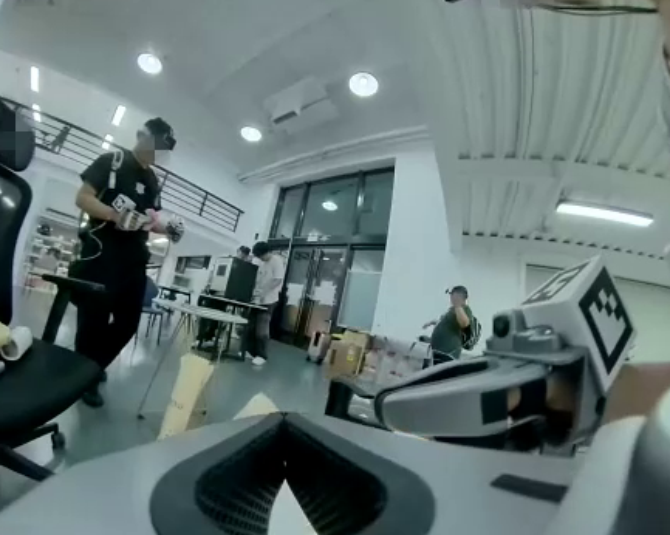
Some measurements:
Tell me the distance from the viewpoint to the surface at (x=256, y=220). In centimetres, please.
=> About 607.2 cm
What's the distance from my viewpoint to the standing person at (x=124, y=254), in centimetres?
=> About 94.6 cm
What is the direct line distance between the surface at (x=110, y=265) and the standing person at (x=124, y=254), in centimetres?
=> About 9.8 cm
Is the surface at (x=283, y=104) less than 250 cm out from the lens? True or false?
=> False
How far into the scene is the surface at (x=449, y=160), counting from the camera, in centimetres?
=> About 208.0 cm
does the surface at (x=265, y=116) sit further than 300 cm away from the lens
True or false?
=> True
